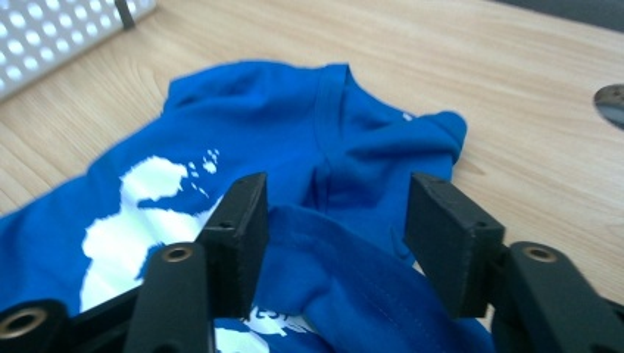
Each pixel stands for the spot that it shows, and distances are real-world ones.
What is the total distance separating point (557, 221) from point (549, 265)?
5.34 inches

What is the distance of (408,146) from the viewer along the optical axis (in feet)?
0.603

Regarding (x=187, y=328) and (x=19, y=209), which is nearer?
(x=187, y=328)

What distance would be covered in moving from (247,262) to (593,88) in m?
0.265

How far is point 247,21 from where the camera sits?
296 millimetres

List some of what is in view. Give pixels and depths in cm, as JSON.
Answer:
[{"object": "small dark round disc", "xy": [611, 103], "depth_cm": 20.9}, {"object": "shirt", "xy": [258, 124], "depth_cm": 20.2}]

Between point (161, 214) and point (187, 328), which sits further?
point (161, 214)

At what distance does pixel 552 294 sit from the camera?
55 millimetres

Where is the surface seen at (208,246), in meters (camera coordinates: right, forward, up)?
(-0.023, 0.071, -0.015)

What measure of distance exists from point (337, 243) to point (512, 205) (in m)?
0.104

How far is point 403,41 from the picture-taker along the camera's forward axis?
26.2 cm

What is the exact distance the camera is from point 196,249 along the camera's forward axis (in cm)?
6.8

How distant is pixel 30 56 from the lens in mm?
255

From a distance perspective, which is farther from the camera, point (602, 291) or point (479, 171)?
point (479, 171)

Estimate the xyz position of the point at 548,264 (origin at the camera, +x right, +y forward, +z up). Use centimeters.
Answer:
(4.7, 6.3, -1.7)

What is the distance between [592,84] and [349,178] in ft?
0.618

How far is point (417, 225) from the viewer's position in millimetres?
96

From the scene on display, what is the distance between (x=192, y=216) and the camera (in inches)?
6.70
